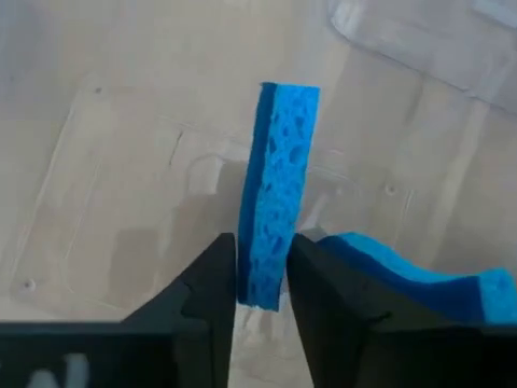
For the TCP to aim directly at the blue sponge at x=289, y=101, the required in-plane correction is 0.6cm right and 4.7cm up.
